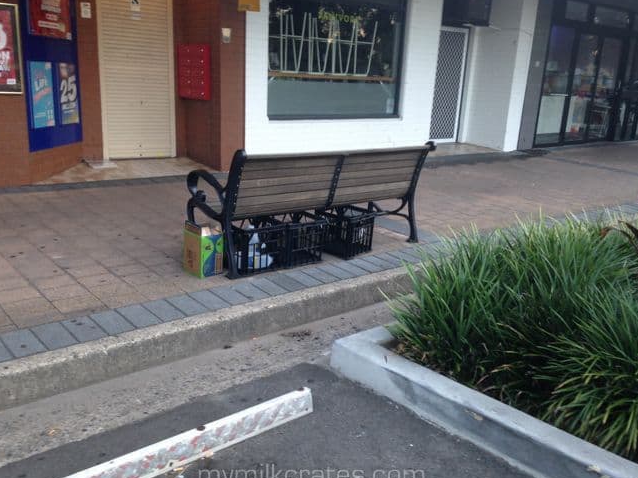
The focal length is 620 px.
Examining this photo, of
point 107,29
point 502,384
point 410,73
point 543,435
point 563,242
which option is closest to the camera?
point 543,435

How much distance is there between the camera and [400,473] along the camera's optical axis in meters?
2.90

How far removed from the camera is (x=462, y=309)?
137 inches

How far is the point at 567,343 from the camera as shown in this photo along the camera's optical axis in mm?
3177

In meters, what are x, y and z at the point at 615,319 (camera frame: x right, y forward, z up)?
(1.49, 3.11, -0.40)

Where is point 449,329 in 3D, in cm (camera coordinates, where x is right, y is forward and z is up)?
(74, 351, -51)

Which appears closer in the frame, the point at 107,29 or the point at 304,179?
the point at 304,179

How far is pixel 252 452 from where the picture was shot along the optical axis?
9.83ft

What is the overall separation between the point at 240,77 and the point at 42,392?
21.8ft

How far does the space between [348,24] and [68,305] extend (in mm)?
7880

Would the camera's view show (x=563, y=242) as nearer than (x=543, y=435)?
No

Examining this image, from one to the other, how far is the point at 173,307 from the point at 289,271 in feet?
3.88

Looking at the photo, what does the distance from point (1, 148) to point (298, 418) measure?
574 centimetres

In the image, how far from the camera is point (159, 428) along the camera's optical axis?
322cm

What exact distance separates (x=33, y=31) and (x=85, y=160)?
213cm

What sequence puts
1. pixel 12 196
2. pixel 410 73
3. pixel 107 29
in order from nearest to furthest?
pixel 12 196, pixel 107 29, pixel 410 73

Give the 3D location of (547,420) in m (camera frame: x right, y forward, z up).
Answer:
(1.17, 3.17, -0.93)

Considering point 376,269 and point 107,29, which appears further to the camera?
point 107,29

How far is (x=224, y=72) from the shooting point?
29.5 ft

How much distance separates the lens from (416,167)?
5861 mm

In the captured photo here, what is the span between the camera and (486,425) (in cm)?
303

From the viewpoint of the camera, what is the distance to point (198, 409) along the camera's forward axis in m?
3.42

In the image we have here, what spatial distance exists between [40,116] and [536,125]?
10.7m
